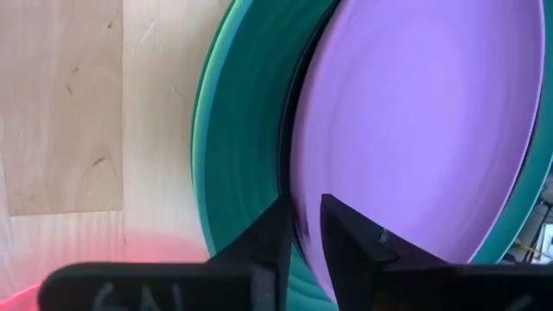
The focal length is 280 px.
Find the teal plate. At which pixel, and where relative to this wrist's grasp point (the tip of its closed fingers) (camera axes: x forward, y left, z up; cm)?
[242, 173], offset (0.9, 2.5, 1.2)

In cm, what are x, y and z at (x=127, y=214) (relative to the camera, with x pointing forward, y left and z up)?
(15.2, 8.2, -3.1)

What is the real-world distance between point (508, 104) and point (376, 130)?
0.11 meters

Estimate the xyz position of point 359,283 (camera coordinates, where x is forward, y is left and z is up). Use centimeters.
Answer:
(6.8, -2.0, -3.1)

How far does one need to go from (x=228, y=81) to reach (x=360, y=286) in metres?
0.08

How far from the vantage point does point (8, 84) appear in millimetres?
117

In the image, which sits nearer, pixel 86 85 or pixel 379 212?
pixel 86 85

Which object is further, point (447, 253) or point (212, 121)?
point (447, 253)

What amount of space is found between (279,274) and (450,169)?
0.587ft

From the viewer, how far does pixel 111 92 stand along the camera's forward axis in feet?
0.43

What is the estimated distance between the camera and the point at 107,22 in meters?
0.12

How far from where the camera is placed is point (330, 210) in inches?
3.56

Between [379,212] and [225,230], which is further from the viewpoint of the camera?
[379,212]

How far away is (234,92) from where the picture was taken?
0.10 metres

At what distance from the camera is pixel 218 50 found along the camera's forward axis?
3.76 inches

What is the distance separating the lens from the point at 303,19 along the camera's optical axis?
0.366 feet

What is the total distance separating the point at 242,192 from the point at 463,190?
16.6 centimetres

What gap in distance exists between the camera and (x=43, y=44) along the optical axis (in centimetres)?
11.7
